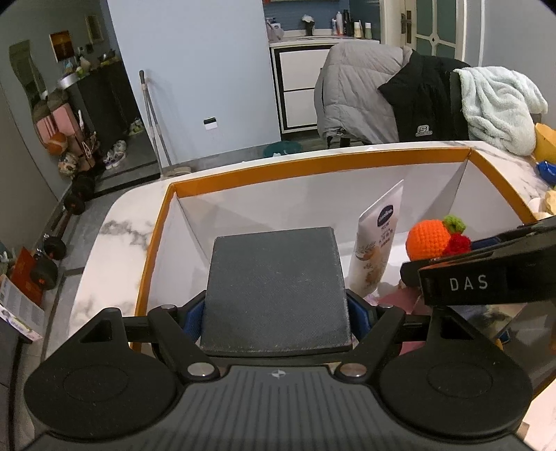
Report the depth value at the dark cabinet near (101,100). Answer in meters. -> 2.009 m
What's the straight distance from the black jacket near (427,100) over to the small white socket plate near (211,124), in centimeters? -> 138.8 cm
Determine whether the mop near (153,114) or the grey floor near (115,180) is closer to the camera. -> The mop
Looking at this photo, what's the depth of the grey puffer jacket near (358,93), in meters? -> 0.686 m
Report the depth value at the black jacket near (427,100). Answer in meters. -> 0.575 m
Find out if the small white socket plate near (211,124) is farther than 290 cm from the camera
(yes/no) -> No
